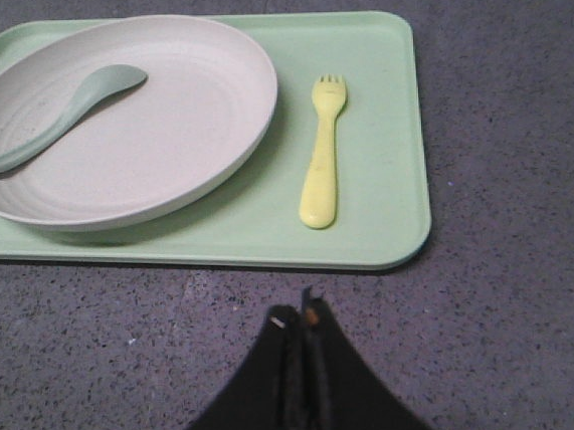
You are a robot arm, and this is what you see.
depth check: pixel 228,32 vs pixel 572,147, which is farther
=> Pixel 228,32.
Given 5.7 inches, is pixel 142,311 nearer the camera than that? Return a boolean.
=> False
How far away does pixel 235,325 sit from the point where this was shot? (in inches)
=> Around 10.4 inches.
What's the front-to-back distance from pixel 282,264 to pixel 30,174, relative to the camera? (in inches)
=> Around 2.8 inches.
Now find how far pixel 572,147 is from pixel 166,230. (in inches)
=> Around 10.6 inches.
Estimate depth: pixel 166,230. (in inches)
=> Around 12.1 inches.
